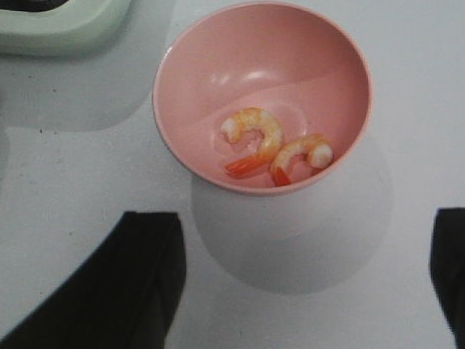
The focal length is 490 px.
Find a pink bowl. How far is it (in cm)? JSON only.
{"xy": [277, 58], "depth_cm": 35.6}
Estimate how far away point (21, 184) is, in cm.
33.4
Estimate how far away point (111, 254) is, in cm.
9.1
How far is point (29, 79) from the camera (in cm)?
36.9
